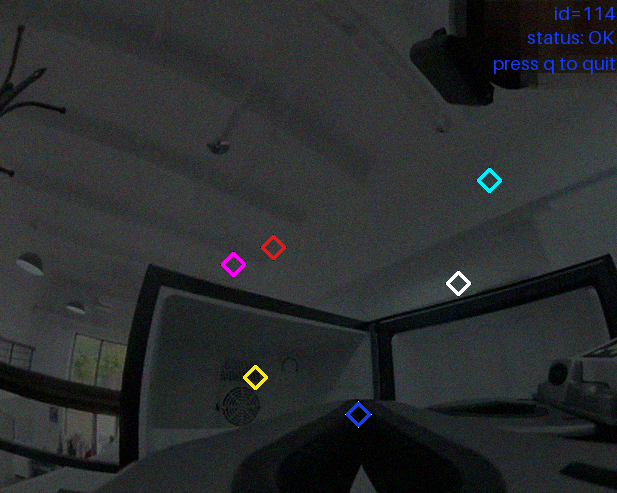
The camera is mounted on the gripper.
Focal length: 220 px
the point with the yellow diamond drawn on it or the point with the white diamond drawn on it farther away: point with the white diamond drawn on it
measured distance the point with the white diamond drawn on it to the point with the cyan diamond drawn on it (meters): 1.8
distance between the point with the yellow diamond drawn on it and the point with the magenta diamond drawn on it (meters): 5.2
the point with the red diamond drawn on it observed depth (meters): 5.1
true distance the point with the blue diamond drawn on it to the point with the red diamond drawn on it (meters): 5.0
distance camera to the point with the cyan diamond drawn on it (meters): 2.0
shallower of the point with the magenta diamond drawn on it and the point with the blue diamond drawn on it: point with the blue diamond drawn on it
